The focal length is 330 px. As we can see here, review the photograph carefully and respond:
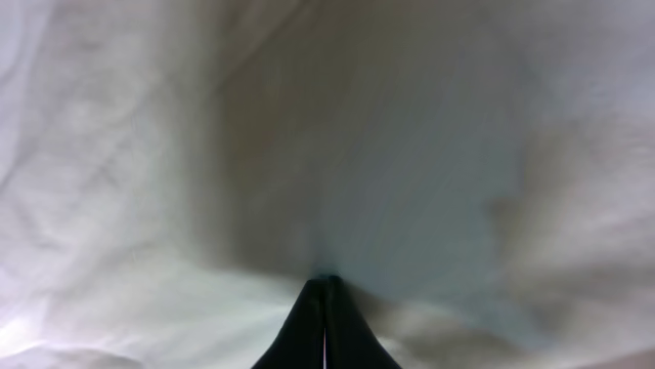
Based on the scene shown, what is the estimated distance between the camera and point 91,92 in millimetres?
94

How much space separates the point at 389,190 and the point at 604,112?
0.045 meters

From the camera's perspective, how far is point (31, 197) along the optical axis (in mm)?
107

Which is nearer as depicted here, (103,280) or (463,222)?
(463,222)

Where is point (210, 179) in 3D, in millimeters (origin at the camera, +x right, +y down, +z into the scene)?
(-32, -1, 93)

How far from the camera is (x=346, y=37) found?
0.072m

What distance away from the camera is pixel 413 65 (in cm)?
7.0

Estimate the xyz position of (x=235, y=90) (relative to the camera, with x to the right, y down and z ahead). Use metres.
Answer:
(-0.022, -0.023, 0.083)

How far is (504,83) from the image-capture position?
6.7cm

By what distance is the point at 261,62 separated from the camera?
79mm

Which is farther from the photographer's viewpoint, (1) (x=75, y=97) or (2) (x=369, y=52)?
(1) (x=75, y=97)

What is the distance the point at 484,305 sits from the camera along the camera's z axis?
0.277 ft

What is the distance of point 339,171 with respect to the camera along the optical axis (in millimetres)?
83

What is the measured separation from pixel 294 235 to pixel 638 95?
8.0 centimetres

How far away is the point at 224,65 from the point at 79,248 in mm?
80

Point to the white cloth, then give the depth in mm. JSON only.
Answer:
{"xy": [154, 154], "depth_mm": 95}

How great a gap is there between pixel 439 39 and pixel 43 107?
114 millimetres
